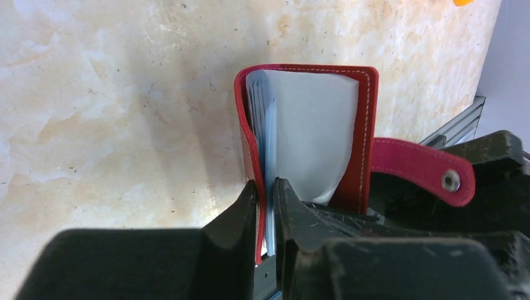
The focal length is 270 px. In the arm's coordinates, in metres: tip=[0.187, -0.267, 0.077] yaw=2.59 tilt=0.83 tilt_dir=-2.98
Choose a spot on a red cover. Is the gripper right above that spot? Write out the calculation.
Red cover: pixel (350, 196)
Going straight down, the gripper lands at: (212, 152)
Gap right in the picture ≈ 0.047 m
Gap up in the picture ≈ -0.015 m
Picture right, in the arm's axes = (cos(yaw), sin(yaw)) = (cos(2.59), sin(2.59)) = (-0.852, 0.524)
Picture up, in the arm's axes = (-sin(yaw), cos(yaw)) = (-0.524, -0.852)
Move = gap right × picture right + gap up × picture up = 0.047 × (-0.852, 0.524) + (-0.015) × (-0.524, -0.852) = (-0.032, 0.037) m
New position = tip + move = (0.187, -0.267) + (-0.032, 0.037) = (0.155, -0.230) m
Distance to move = √((-0.032)² + 0.037²) = 0.049 m
Lined up (within 0.02 m)? 0.049 ≥ 0.02, so no
